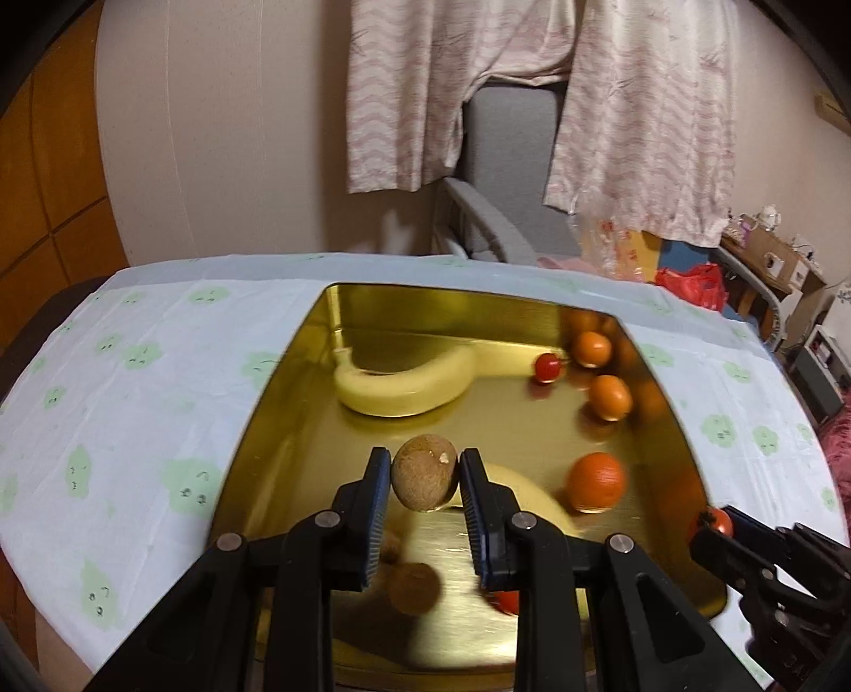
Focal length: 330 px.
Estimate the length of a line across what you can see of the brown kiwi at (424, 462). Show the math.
True size ≈ 3.0 cm
Endpoints: (424, 434), (424, 512)
Size in the image = 512 - 434 = 78 px
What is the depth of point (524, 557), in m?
0.069
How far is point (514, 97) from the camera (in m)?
0.670
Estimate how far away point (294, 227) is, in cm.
110.0
